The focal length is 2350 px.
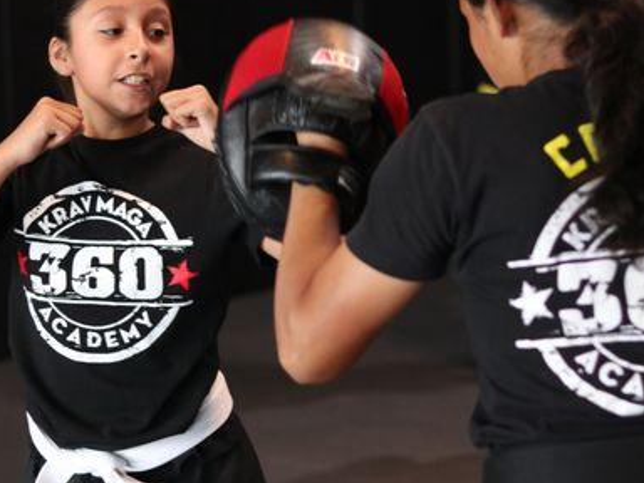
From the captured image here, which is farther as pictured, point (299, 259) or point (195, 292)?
point (195, 292)

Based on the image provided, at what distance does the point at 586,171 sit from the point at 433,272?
0.61ft

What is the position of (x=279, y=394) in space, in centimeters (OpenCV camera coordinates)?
(-14, 51, 786)

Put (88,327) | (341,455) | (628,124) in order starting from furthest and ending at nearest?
(341,455) > (88,327) > (628,124)

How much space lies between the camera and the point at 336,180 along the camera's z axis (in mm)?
2483

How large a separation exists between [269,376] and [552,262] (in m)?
5.98

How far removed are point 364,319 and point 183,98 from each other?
988 mm

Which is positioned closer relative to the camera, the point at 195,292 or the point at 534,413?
the point at 534,413

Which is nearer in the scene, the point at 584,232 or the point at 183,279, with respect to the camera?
the point at 584,232

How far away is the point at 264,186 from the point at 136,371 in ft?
2.68

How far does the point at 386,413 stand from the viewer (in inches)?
296

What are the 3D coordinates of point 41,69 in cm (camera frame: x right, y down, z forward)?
(-102, -62, 851)

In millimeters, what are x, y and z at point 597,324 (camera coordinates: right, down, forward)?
(270, 81, 2304)

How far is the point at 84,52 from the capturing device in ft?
11.4

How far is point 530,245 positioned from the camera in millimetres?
2305

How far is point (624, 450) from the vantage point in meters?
2.33

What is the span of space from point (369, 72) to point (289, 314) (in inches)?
13.3

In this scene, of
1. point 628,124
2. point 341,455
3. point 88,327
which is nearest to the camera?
point 628,124

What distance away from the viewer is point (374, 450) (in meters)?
6.88

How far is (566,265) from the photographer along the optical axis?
230 centimetres

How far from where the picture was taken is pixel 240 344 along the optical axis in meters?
8.95

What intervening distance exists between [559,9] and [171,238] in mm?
1148

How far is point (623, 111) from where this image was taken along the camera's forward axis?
226 cm
